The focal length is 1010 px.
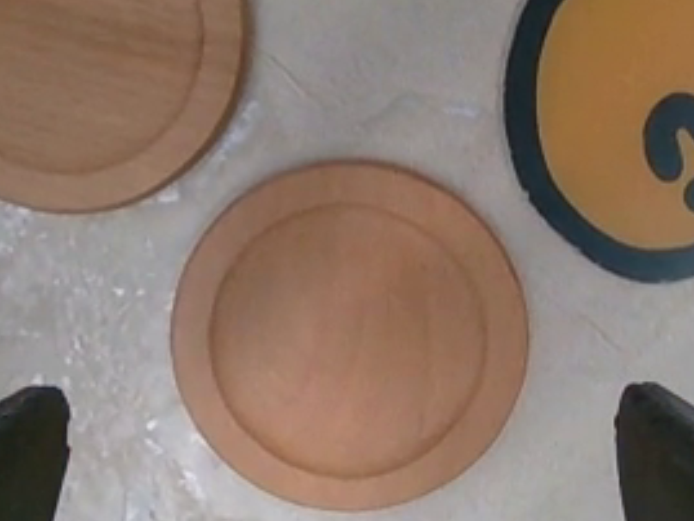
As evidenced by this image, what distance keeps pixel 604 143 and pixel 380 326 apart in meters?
0.073

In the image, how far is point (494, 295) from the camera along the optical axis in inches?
9.86

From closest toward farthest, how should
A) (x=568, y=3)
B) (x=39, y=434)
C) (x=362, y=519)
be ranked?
(x=39, y=434)
(x=568, y=3)
(x=362, y=519)

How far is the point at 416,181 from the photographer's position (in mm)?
248

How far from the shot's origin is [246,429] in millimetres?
261

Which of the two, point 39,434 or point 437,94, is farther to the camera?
point 437,94

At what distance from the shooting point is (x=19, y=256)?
0.264 meters

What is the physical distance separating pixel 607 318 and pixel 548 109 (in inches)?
2.19

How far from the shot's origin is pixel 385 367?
256 mm

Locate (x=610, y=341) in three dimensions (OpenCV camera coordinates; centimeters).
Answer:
(6.8, 2.1, 25.6)

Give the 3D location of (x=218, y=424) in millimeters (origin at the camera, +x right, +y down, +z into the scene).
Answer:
(-33, 42, 261)

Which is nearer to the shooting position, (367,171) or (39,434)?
(39,434)

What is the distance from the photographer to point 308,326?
0.256m

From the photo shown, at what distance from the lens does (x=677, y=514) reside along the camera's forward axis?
0.386 feet

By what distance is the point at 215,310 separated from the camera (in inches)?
10.11

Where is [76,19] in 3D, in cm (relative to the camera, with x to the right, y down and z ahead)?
(-6.6, -5.9, 24.9)

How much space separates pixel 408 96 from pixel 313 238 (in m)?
0.043

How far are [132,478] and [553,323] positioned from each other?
0.118m

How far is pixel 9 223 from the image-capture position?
0.863 ft

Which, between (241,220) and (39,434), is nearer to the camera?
(39,434)

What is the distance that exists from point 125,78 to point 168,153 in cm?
2.1

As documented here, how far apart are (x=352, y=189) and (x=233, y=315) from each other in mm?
44

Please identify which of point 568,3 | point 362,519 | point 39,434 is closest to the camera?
point 39,434
